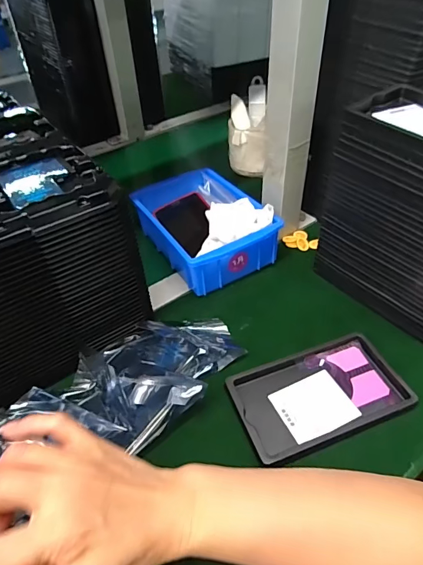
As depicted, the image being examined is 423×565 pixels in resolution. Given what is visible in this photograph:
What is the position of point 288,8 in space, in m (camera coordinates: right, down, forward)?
(0.075, -0.268, 0.382)

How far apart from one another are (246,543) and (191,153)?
86.1 cm

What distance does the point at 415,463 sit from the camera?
335mm

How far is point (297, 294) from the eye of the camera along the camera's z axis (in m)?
0.493

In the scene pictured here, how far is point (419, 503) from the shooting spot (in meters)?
0.261

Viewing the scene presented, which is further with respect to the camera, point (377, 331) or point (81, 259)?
point (377, 331)

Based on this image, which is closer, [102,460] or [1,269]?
[102,460]

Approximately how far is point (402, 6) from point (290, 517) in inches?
18.51

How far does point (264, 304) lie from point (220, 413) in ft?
0.510

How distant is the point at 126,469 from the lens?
0.257 meters

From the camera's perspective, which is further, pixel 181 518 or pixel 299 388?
pixel 299 388

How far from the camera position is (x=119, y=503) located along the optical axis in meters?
0.235

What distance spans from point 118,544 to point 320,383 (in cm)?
24.1

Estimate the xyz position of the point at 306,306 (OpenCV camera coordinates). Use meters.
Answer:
(0.116, 0.029, 0.478)

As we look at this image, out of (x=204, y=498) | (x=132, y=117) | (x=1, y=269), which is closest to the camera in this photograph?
(x=204, y=498)

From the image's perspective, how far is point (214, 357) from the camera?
41.5cm

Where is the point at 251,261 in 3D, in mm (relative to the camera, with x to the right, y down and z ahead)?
(51, -27, 497)

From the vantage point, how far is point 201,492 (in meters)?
0.259

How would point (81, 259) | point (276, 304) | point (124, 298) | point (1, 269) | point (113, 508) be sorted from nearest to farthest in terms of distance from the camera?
point (113, 508) → point (1, 269) → point (81, 259) → point (124, 298) → point (276, 304)

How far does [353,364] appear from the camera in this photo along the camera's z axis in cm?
40.3

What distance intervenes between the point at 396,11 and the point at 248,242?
0.277m

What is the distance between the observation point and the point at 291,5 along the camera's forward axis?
1.238 feet

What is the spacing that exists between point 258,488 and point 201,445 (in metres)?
0.102
